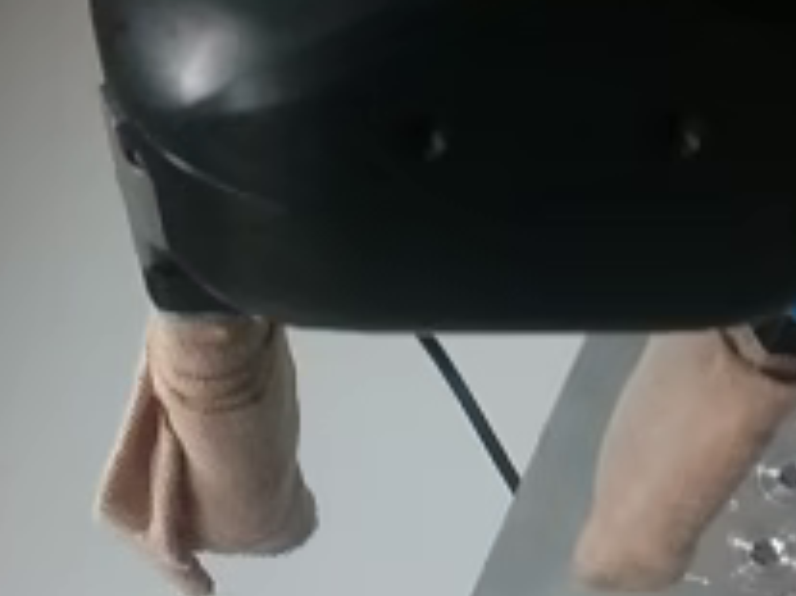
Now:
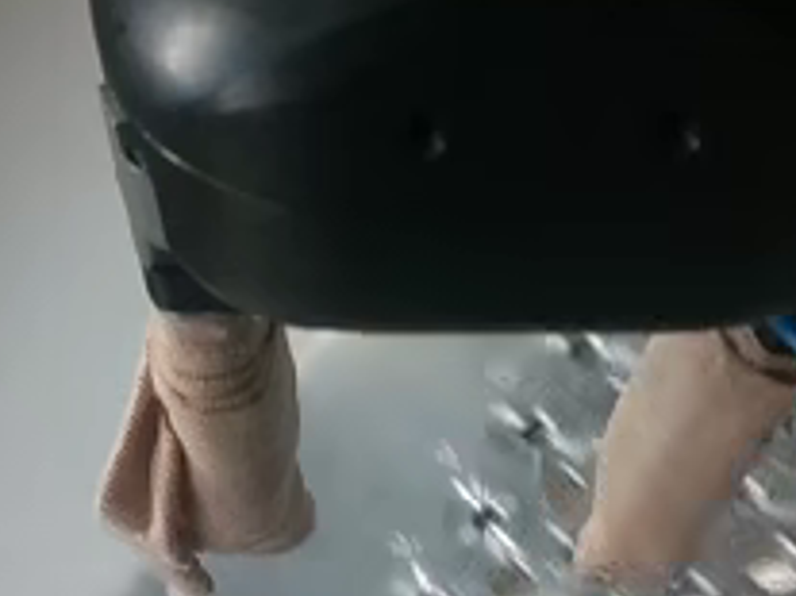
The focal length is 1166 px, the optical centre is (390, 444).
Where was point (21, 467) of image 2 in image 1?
[32, 570]
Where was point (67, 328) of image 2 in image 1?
[66, 426]
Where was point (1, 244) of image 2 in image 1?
out of view
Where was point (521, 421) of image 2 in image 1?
out of view
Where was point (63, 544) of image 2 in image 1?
out of view
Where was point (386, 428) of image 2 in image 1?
out of view
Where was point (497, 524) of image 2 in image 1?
out of view
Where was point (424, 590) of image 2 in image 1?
out of view
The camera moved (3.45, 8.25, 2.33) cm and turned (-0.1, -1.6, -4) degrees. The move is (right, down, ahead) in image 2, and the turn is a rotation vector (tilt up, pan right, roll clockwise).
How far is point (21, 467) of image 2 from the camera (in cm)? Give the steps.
Match in image 1: (32, 570)
Lens distortion: small
Corrected for the turn = (32, 570) rotated by (0.1, 1.6, 4) degrees = (60, 543)
Shift in y = 543 − 467 = 76 px
Pixels from centre = 543 − 444 = 99 px
Depth = (focal length × move down − pixels from centre × move ahead) / shift = (1166 × 8.25 − 99 × 2.33) / 76 = (9619.5 − 230.67) / 76 = 9388.83 / 76 = 123.5 cm
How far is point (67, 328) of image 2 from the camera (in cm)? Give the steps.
Match in image 1: (66, 426)
Lens distortion: small
Corrected for the turn = (66, 426) rotated by (0.1, 1.6, 4) degrees = (103, 403)
Shift in y = 403 − 328 = 75 px
Pixels from centre = 403 − 444 = -41 px
Depth = (focal length × move down − pixels from centre × move ahead) / shift = (1166 × 8.25 − (-41) × 2.33) / 75 = (9619.5 − (-95.53)) / 75 = 9715.03 / 75 = 129.5 cm
